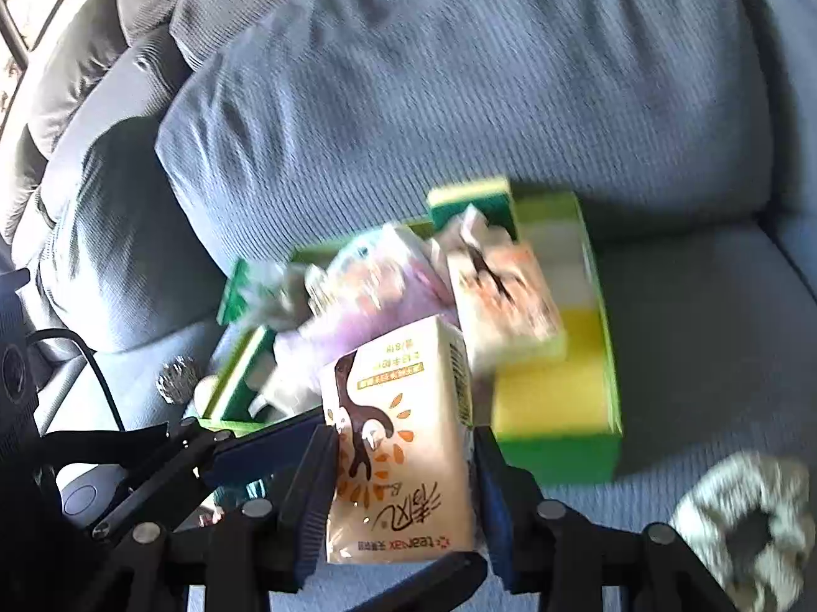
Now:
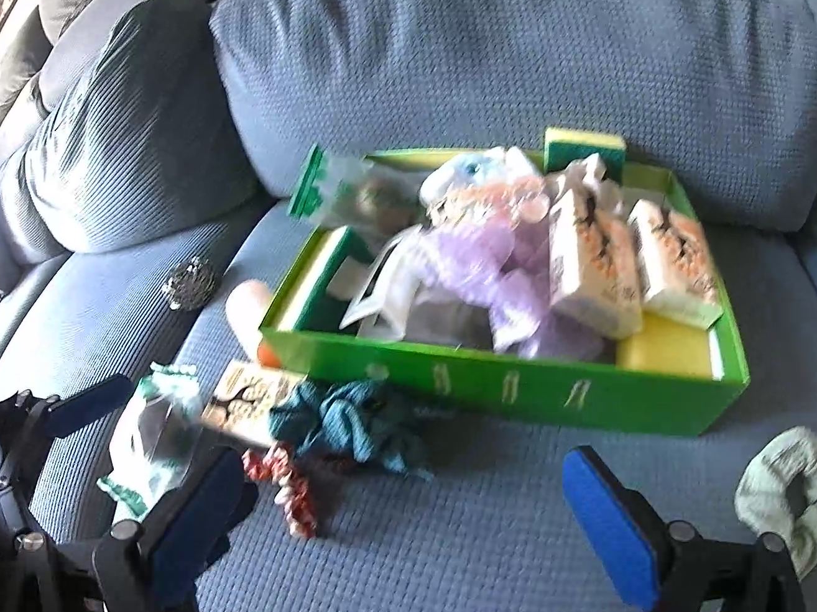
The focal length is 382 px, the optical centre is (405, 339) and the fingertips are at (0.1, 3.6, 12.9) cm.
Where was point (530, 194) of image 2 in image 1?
[382, 272]
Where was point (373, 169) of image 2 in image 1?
[288, 269]
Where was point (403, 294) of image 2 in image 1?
[289, 383]
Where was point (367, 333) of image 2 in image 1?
[271, 419]
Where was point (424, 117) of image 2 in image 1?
[326, 208]
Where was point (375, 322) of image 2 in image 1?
[271, 408]
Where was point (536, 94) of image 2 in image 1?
[415, 160]
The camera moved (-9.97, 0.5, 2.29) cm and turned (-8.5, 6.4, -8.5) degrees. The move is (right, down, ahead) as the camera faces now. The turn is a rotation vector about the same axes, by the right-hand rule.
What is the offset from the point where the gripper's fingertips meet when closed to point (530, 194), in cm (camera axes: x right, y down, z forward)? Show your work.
In image 1: (382, 272)
Lens distortion: significant, but it mostly cancels in the depth
With the camera's turn undone = (382, 272) rotated by (8.5, -6.4, 8.5) degrees = (352, 204)
Shift in x = 352 - 530 = -178 px
Pixels from centre = 352 - 405 = -53 px
Depth = (focal length × move right - pixels from centre × move ahead) / shift = (382 × (-9.97) - (-53) × 2.29) / (-178) = (-3808.54 - (-121.37)) / (-178) = -3687.17 / (-178) = 20.7 cm
Right of the camera ≈ 7.4 cm
Down from the camera ≈ -8.7 cm
From the fingertips = (right, down, depth) - fingertips = (7.4, -8.7, 20.7) - (0.1, 3.6, 12.9) = (7.3, -12.3, 7.8) cm
Between the fingers? no
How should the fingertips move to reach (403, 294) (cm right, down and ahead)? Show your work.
In image 1: (289, 383)
Lens distortion: small
With the camera's turn undone = (289, 383) rotated by (8.5, -6.4, 8.5) degrees = (240, 305)
Shift in x = 240 - 403 = -163 px
Pixels from centre = 240 - 405 = -165 px
Depth = (focal length × move right - pixels from centre × move ahead) / shift = (382 × (-9.97) - (-165) × 2.29) / (-163) = (-3808.54 - (-377.85)) / (-163) = -3430.69 / (-163) = 21.0 cm
Right of the camera = (x - centre x) × depth / focal length = (403 - 405) × 21.0 / 382 = -0.1 cm
Down from the camera = (y - centre y) × depth / focal length = (294 - 339) × 21.0 / 382 = -2.5 cm
From the fingertips = (right, down, depth) - fingertips = (-0.1, -2.5, 21.0) - (0.1, 3.6, 12.9) = (-0.2, -6.1, 8.1) cm
Between the fingers? no
